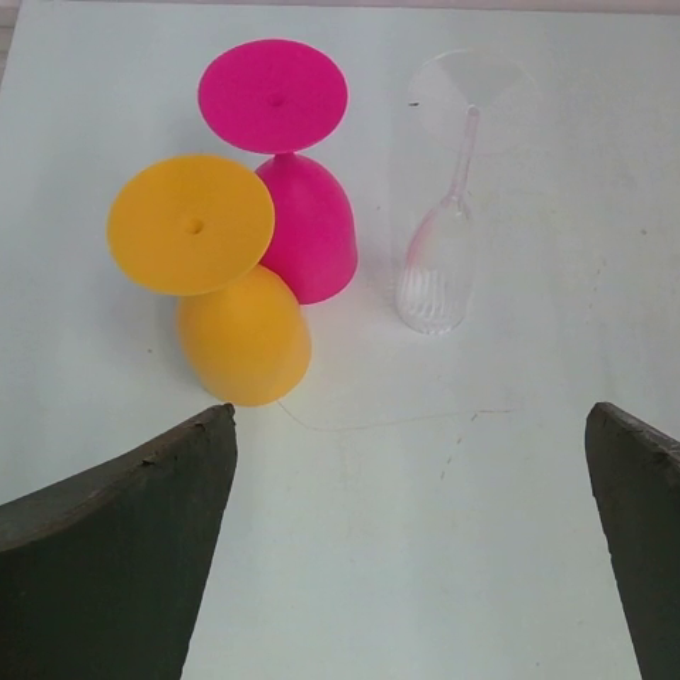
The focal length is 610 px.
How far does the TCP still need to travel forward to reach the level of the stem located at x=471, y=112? 17.1 cm
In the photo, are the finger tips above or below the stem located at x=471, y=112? Below
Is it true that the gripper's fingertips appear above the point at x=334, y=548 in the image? Yes
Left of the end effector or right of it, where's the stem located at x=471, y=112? Right
